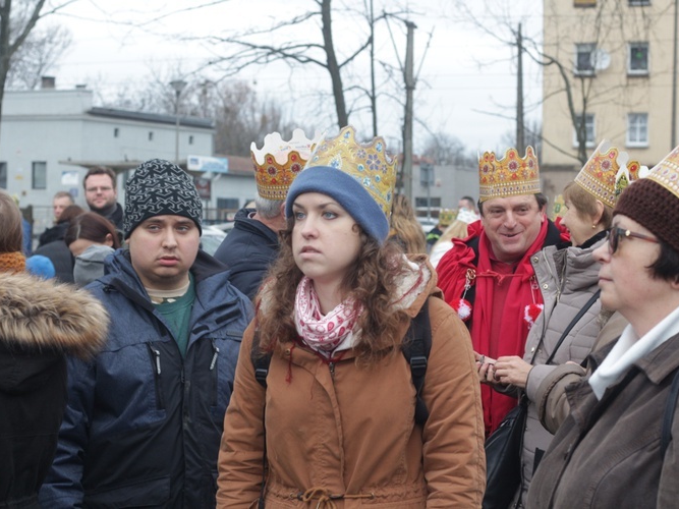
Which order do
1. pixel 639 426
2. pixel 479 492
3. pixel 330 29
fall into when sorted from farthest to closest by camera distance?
1. pixel 330 29
2. pixel 479 492
3. pixel 639 426

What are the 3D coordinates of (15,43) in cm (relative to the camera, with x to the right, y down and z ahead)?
(-612, -399, 1868)

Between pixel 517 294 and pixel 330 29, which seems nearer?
pixel 517 294

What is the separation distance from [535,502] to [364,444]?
59cm

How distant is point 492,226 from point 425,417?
2.14 metres

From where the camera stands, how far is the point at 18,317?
11.5 ft

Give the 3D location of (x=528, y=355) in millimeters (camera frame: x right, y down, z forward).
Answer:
(853, 456, 4473)

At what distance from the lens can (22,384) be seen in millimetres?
3489

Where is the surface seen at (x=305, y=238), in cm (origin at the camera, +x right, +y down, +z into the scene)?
(-11, -5, 323)

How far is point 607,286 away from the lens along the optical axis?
2.67 meters

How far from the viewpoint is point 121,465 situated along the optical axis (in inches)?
151

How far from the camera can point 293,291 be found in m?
3.38

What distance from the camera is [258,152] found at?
5.50 metres

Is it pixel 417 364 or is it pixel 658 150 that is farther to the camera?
pixel 658 150

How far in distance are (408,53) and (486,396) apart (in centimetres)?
1386

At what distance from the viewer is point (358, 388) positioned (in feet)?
10.2

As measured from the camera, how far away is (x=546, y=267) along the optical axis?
15.4 ft

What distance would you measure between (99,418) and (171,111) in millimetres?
69689

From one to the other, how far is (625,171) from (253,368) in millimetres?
2615

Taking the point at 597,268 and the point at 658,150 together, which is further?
the point at 658,150

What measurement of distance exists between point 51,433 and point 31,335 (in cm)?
38

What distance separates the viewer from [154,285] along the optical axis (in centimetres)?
422

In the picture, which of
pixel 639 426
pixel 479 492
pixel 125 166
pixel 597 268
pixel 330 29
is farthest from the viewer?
pixel 125 166
